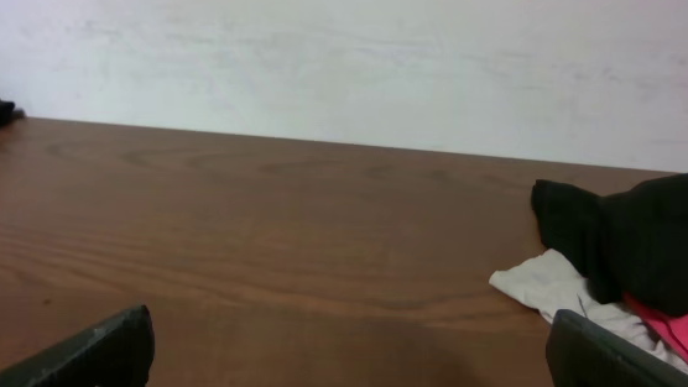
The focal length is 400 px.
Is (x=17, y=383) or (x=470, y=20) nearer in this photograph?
(x=17, y=383)

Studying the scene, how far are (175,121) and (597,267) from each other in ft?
1.929

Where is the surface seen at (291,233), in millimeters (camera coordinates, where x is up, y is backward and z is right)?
(-41, -416, -54)

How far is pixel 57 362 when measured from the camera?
0.067 m

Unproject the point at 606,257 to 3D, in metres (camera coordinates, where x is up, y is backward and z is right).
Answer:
(-0.052, -0.319, 0.213)

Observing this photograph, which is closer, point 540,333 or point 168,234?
point 540,333

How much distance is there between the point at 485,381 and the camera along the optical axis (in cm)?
27.7

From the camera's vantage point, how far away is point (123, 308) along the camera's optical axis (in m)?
0.318

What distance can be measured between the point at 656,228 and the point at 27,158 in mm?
694

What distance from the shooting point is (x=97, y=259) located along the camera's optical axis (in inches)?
14.46

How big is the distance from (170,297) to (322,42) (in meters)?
0.376

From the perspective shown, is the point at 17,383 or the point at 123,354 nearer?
the point at 17,383

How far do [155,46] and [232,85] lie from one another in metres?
0.118

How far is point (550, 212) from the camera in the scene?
1.490 feet

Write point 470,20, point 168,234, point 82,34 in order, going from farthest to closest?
1. point 82,34
2. point 470,20
3. point 168,234

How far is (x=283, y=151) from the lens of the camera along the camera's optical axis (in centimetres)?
58.3

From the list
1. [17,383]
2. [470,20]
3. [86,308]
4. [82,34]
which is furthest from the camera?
[82,34]

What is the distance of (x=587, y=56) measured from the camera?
0.510 metres

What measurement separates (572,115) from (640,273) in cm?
32.8

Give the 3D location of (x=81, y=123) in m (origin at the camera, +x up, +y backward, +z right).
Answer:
(0.112, -0.636, -0.416)

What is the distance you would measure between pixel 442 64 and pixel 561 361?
50.3cm

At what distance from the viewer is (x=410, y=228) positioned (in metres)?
0.435

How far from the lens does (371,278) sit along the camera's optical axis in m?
0.362
